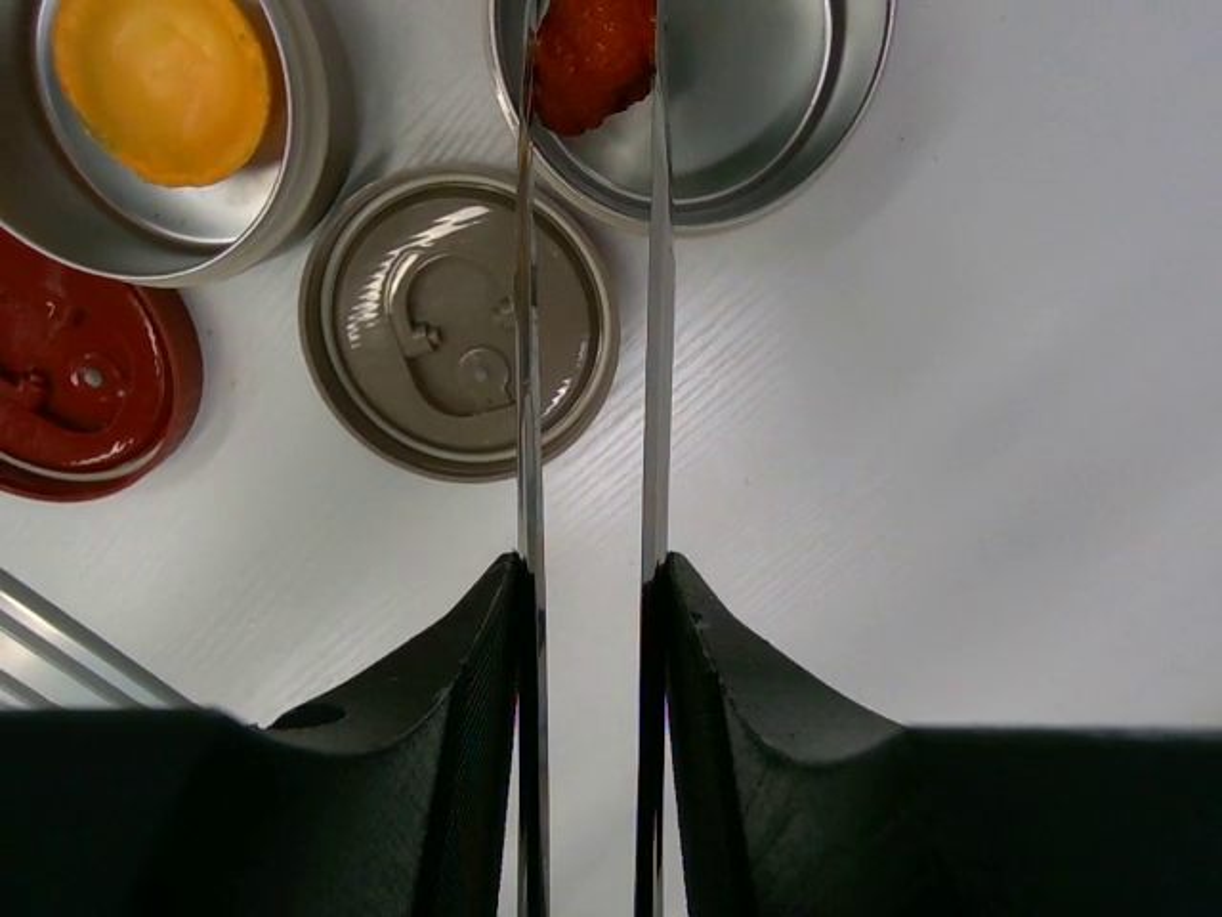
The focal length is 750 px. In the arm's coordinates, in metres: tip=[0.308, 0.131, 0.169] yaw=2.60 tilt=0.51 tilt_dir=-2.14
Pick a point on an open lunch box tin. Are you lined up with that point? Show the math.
Open lunch box tin: pixel (802, 115)
Going straight down, the gripper lands at: (590, 381)
Gap right in the picture: about 0.070 m
Gap up in the picture: about 0.093 m
Picture right, in the arm's axes = (cos(yaw), sin(yaw)) = (cos(2.60), sin(2.60)) = (-0.857, 0.516)
Picture up, in the arm's axes = (-sin(yaw), cos(yaw)) = (-0.516, -0.857)
Move = gap right * picture right + gap up * picture up = 0.070 * (-0.857, 0.516) + 0.093 * (-0.516, -0.857) = (-0.108, -0.044) m
Target = tip + move = (0.308, 0.131) + (-0.108, -0.044) = (0.200, 0.087) m
Length of the move = sqrt((-0.108)^2 + (-0.044)^2) = 0.117 m
Lined up (within 0.02 m)? 0.117 >= 0.02, so no
